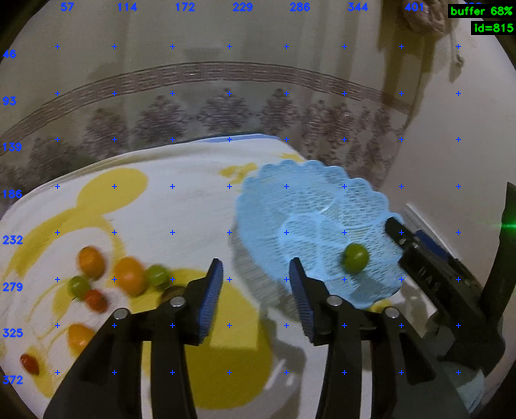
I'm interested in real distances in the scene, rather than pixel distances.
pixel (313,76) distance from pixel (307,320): 51.4 cm
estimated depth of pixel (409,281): 20.4 cm
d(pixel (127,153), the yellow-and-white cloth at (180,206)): 20.4 cm
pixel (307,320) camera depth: 7.2 cm
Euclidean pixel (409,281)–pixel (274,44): 55.2 cm
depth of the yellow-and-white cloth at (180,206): 26.9 cm
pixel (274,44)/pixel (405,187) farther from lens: Pixel (405,187)
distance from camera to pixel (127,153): 33.4 cm
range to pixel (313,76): 39.2 cm
